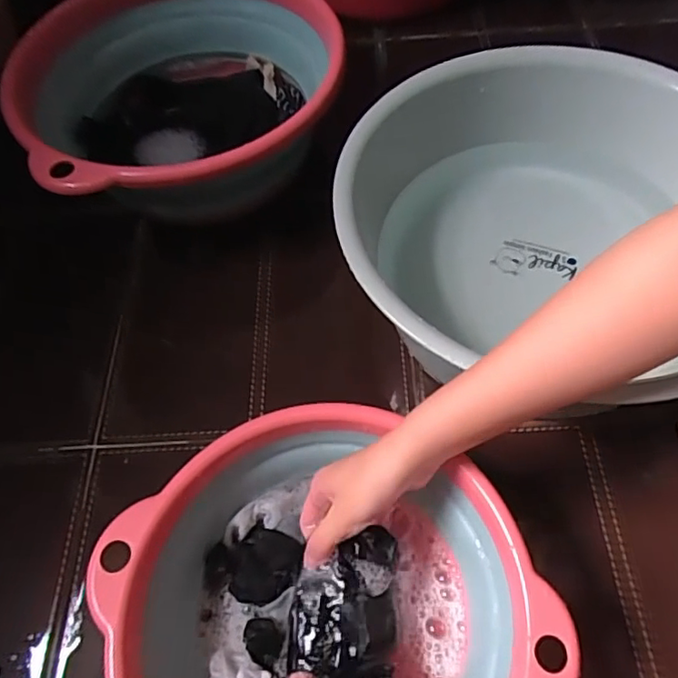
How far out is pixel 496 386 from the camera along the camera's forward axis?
0.333 metres

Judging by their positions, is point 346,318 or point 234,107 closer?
point 234,107

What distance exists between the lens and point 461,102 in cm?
57.4

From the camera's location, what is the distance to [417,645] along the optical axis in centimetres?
42.4

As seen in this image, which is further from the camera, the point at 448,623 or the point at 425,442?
the point at 448,623

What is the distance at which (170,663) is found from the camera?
40.4 cm

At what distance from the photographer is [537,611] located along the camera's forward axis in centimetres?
35.2

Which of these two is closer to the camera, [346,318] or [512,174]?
[512,174]

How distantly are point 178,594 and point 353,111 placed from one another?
0.711 meters

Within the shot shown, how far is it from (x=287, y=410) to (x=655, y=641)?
1.239ft

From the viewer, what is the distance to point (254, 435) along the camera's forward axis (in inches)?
16.89

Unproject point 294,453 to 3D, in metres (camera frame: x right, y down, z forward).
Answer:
(-0.036, 0.092, 0.455)

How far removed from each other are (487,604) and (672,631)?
0.215m

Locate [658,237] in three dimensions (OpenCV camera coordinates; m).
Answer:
(0.168, -0.053, 0.289)

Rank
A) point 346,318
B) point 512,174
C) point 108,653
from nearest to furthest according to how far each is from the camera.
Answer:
point 108,653, point 512,174, point 346,318

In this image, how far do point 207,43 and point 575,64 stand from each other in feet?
1.543

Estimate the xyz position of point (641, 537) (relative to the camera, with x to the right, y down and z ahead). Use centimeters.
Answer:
(28.2, 18.5, 51.8)

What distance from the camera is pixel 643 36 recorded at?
2.713ft

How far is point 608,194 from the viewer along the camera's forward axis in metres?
0.602

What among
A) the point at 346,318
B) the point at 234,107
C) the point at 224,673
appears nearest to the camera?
the point at 224,673

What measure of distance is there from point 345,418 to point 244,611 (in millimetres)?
161

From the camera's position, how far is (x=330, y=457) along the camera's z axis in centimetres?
46.2

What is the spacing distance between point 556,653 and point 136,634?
26.1 cm
